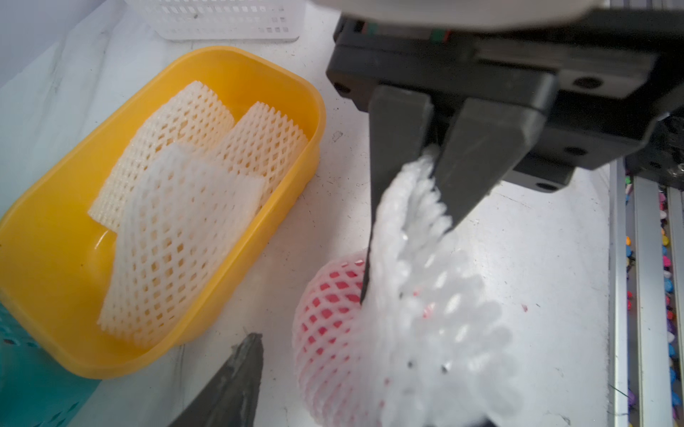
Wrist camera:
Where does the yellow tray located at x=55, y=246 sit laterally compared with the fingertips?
Left by 8.9 in.
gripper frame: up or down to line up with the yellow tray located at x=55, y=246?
Down.
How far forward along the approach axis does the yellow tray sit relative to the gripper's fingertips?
Approx. 3.9 in.
